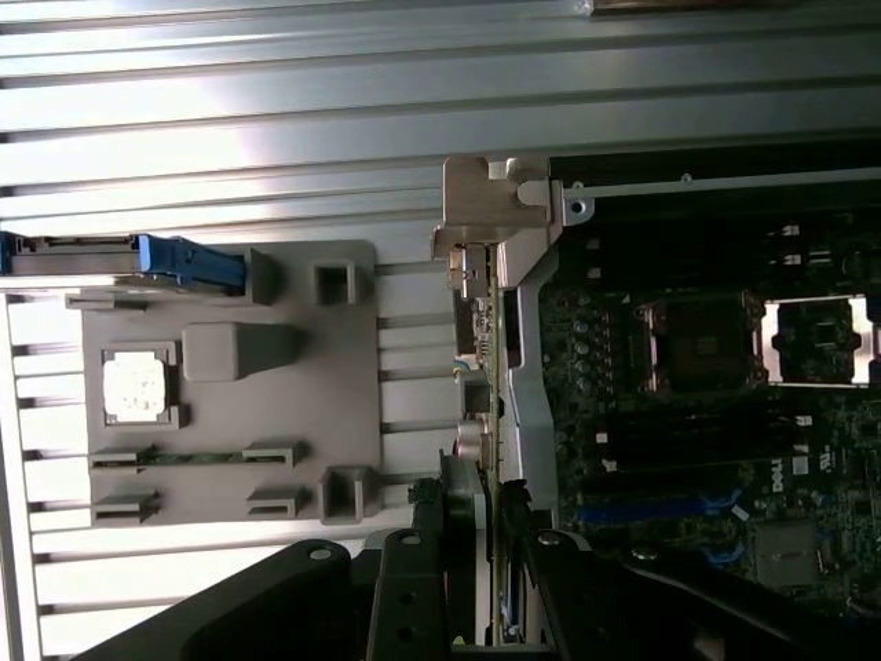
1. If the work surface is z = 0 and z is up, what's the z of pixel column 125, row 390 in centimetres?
2.3 centimetres
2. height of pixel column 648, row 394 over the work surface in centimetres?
1.8 centimetres
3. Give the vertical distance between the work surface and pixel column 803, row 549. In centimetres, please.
1.8 centimetres
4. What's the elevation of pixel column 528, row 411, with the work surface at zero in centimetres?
16.2 centimetres
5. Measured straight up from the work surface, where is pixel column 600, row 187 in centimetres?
16.5 centimetres
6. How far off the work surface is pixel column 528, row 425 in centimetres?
16.6 centimetres
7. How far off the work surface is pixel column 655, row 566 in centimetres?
31.1 centimetres
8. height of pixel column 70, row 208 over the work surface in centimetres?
0.0 centimetres
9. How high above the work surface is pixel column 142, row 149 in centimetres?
0.0 centimetres
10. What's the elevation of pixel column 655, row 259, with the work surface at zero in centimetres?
1.8 centimetres
